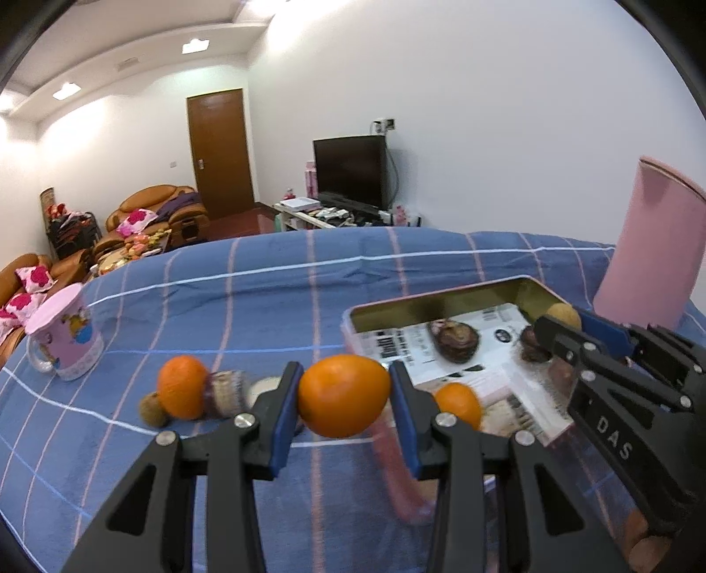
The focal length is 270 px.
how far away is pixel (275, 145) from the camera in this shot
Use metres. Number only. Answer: 2.838
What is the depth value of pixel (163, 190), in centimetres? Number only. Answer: 285.2
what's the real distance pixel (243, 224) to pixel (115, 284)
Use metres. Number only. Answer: 3.501
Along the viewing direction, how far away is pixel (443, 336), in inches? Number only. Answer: 8.1
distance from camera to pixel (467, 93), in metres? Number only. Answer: 0.866
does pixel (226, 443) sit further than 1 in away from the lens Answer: Yes.
